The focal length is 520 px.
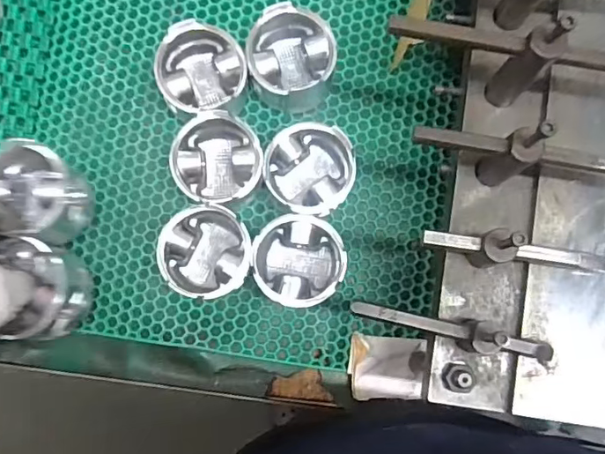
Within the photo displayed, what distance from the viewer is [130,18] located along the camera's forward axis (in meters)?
0.52

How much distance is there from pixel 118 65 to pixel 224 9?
11.6 cm

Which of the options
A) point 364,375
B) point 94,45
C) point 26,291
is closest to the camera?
point 26,291

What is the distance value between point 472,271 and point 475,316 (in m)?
0.03

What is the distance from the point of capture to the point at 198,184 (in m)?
0.47

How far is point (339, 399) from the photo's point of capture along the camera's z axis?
1.537ft

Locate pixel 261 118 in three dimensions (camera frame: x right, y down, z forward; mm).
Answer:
(-39, -103, 507)

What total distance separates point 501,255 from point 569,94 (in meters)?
0.14

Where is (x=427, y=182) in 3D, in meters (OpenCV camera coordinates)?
(0.120, -0.042, 0.503)

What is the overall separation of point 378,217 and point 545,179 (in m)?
0.16

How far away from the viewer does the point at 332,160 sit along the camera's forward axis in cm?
48.7

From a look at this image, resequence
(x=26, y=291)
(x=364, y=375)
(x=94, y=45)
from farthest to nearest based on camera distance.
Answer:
(x=94, y=45) → (x=364, y=375) → (x=26, y=291)

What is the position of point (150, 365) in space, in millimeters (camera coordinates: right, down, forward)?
(-139, 127, 465)

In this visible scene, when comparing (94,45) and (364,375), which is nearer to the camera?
(364,375)

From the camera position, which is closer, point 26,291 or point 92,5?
point 26,291

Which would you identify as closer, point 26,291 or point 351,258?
point 26,291

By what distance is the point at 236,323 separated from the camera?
47.1 cm

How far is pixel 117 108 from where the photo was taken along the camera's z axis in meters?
0.50

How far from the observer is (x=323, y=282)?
467mm

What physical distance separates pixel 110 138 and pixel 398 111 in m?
0.28

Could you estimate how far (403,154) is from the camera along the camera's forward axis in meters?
0.51

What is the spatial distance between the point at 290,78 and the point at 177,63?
10.5cm

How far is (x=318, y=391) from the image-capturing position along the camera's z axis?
0.47 m
